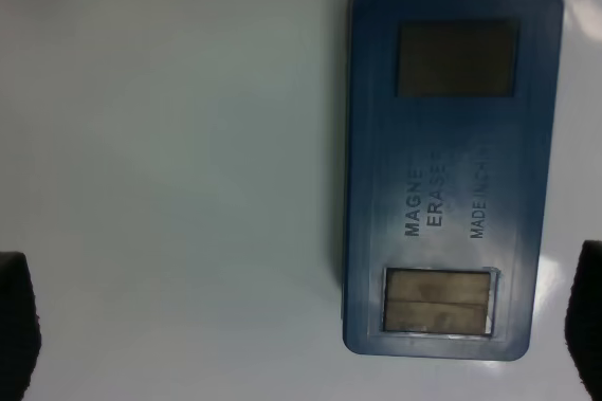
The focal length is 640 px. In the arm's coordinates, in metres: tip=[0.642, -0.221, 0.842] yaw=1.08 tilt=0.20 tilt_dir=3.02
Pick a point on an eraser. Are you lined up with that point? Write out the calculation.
Eraser: pixel (450, 169)
Going straight down, the gripper lands at: (316, 195)
Offset right in the picture ≈ 0.037 m
Offset up in the picture ≈ 0.014 m
Picture right, in the arm's axes = (cos(yaw), sin(yaw)) = (cos(1.08), sin(1.08)) = (0.471, 0.882)
Picture up, in the arm's axes = (-sin(yaw), cos(yaw)) = (-0.882, 0.471)
Move = offset right * picture right + offset up * picture up = 0.037 * (0.471, 0.882) + 0.014 * (-0.882, 0.471) = (0.005, 0.039) m
Goal = tip + move = (0.642, -0.221) + (0.005, 0.039) = (0.647, -0.182) m
Length of the move = sqrt(0.005^2 + 0.039^2) = 0.039 m
Lined up (within 0.02 m)? 0.039 >= 0.02, so no
